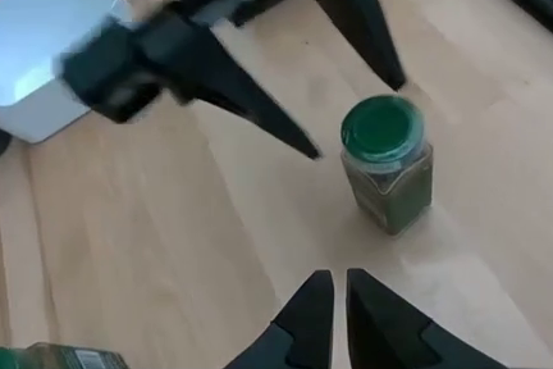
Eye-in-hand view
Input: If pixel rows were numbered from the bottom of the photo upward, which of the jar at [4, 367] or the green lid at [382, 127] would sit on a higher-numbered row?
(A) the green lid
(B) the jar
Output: A
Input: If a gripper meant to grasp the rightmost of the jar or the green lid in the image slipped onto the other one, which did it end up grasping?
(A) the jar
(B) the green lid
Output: A
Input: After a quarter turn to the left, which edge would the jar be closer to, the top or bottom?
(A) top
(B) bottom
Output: B
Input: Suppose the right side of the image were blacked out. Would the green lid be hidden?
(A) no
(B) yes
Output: B
